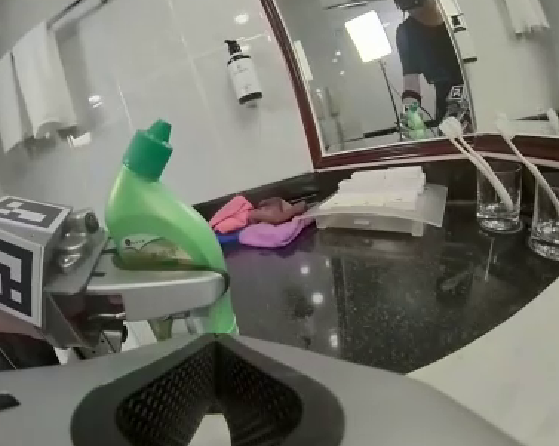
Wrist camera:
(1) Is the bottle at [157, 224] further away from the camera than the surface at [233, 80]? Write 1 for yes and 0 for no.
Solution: 0
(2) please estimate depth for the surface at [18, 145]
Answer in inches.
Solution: 14.8 in
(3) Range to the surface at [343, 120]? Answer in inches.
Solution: 22.1 in
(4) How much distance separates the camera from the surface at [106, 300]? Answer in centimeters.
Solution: 11.3 cm
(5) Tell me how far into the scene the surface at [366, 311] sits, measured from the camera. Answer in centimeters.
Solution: 25.1 cm
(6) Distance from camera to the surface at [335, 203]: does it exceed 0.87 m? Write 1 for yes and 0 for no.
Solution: 0
